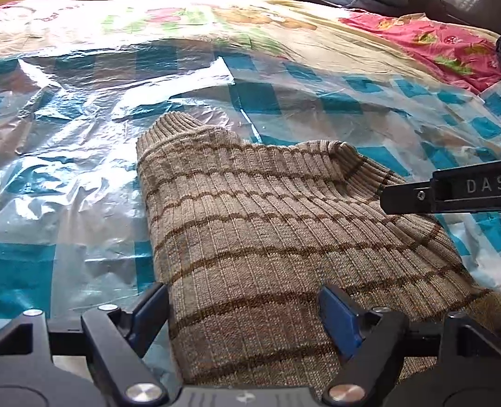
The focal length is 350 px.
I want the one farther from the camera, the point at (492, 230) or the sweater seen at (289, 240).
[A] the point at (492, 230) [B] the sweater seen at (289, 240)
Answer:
[A]
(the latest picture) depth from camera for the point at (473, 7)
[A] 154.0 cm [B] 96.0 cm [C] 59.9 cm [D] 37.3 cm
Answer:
[B]
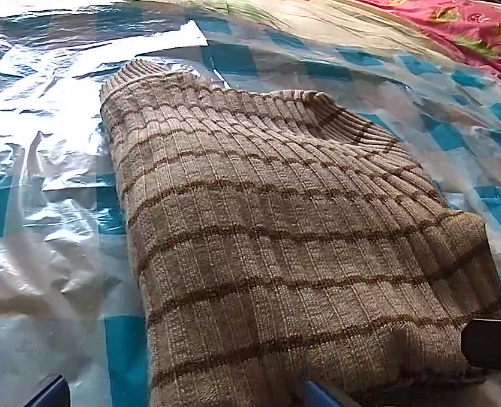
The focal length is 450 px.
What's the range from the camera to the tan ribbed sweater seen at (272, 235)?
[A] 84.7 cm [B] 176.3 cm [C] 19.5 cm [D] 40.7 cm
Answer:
[C]
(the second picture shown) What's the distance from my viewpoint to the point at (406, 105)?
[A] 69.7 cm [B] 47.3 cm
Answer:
[B]
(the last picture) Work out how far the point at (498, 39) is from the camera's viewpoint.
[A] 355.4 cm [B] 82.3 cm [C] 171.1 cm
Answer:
[B]
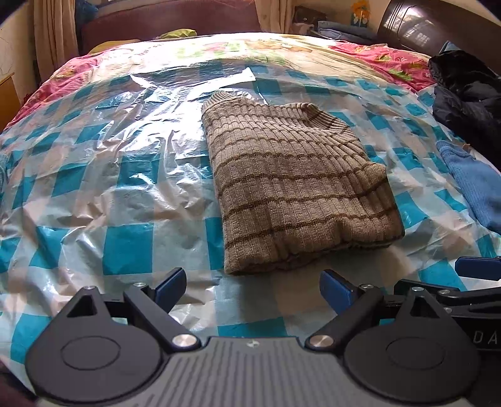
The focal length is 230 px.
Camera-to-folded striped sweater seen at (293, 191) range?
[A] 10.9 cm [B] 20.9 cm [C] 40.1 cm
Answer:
[B]
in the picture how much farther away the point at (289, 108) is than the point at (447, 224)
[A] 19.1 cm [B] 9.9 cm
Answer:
[B]
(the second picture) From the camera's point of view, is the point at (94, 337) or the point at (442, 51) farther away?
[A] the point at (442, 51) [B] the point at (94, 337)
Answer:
[A]
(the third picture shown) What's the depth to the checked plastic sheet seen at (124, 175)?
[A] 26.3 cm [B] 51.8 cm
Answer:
[A]
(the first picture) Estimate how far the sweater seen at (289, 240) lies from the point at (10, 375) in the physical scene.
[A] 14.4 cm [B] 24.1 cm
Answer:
[A]
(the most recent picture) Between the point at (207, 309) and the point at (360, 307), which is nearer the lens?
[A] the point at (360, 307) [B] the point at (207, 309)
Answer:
[A]
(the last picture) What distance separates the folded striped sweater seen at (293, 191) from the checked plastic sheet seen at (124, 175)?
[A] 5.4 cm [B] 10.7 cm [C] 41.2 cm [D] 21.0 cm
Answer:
[D]
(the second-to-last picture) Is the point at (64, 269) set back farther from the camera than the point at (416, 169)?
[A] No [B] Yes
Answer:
[A]
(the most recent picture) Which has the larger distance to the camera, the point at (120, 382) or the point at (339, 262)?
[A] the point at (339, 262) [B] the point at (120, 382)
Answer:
[A]
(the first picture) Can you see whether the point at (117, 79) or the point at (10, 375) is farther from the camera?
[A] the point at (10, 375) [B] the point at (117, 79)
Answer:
[B]
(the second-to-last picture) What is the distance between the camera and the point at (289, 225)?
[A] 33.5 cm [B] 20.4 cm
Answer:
[B]
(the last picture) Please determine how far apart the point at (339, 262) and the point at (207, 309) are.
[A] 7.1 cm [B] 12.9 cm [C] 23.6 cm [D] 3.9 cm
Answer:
[B]
